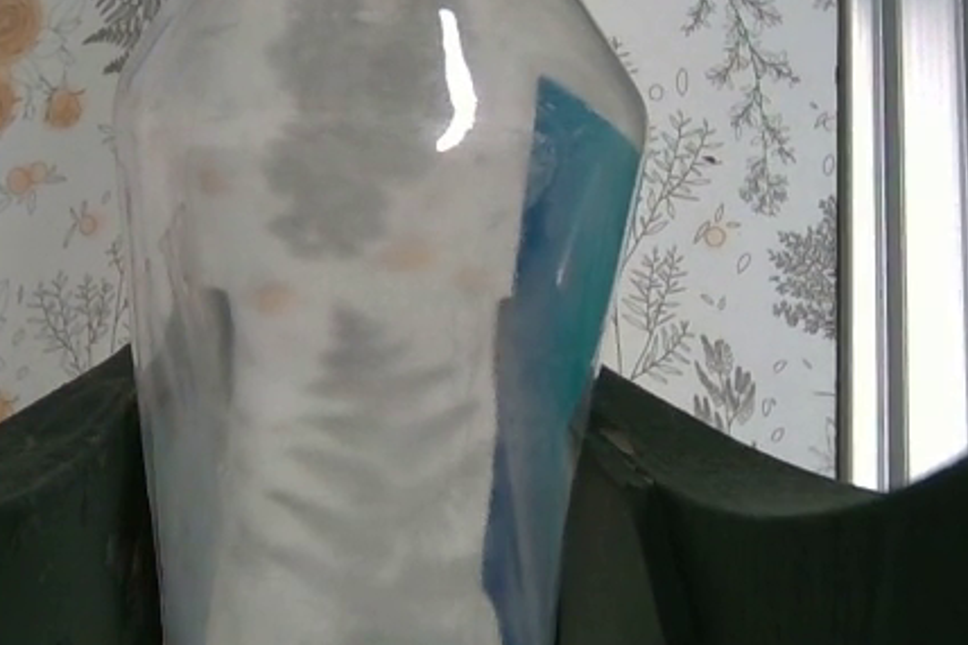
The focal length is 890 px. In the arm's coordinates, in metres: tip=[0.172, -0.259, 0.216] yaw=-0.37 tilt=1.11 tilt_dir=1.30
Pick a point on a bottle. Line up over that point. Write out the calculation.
Bottle: pixel (365, 288)
Going straight down, the gripper lands at: (363, 312)
Offset right in the picture ≈ 0.015 m
Offset up in the picture ≈ -0.005 m (measured in the arm's xy plane; from this camera angle, the point appears above the landing spot)
Picture right, in the arm's axes = (cos(yaw), sin(yaw)) = (cos(-0.37), sin(-0.37)) = (0.932, -0.362)
Picture up, in the arm's axes = (-sin(yaw), cos(yaw)) = (0.362, 0.932)
Move = offset right × picture right + offset up × picture up = 0.015 × (0.932, -0.362) + (-0.005) × (0.362, 0.932) = (0.012, -0.010) m
Goal = tip + move = (0.172, -0.259) + (0.012, -0.010) = (0.184, -0.269) m
Length of the move = √(0.012² + (-0.010)²) = 0.016 m
Already lined up (within 0.02 m)? 0.016 < 0.02, so yes
